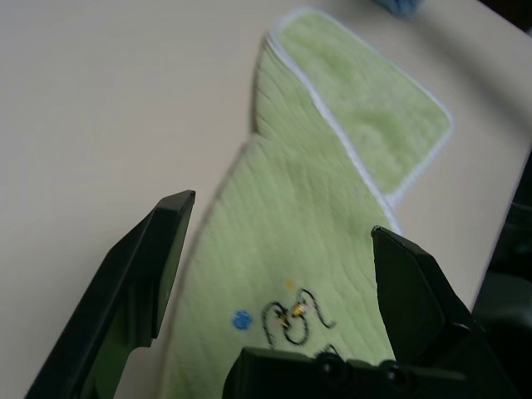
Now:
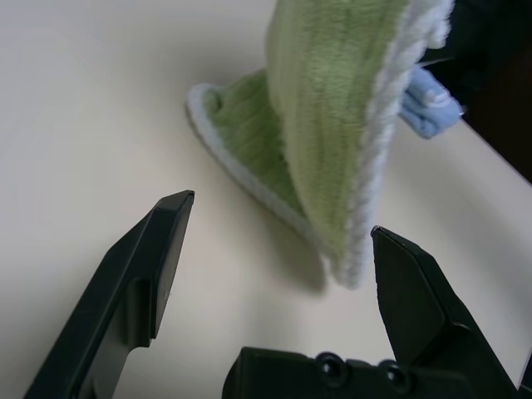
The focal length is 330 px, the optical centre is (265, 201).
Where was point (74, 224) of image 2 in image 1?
[144, 206]
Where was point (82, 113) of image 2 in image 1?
[97, 112]
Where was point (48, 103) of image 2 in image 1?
[65, 113]
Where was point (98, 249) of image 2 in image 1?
hidden
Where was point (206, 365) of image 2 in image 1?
[282, 269]
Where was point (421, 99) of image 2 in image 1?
out of view
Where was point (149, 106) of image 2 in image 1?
[144, 83]
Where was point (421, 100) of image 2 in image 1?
out of view
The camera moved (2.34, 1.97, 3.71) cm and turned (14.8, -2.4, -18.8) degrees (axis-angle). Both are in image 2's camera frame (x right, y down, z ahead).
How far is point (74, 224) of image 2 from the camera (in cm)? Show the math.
Same point in image 1: (144, 206)
Lens distortion: small
With the camera's turn undone = (144, 206) rotated by (-14.8, 2.4, 18.8) degrees = (148, 253)
Parallax in x = 148 - 74 = 74 px
Pixels from centre = 148 - 265 = -117 px
Depth = (focal length * move right - pixels from centre * move ahead) / parallax = (330 * 2.34 - (-117) * 3.71) / 74 = (772.2 - (-434.07)) / 74 = 1206.27 / 74 = 16.3 cm
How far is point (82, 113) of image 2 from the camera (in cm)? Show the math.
Same point in image 1: (97, 112)
Lens distortion: small
With the camera's turn undone = (97, 112) rotated by (-14.8, 2.4, 18.8) degrees = (144, 155)
Parallax in x = 144 - 82 = 62 px
Pixels from centre = 144 - 265 = -121 px
Depth = (focal length * move right - pixels from centre * move ahead) / parallax = (330 * 2.34 - (-121) * 3.71) / 62 = (772.2 - (-448.91)) / 62 = 1221.11 / 62 = 19.7 cm
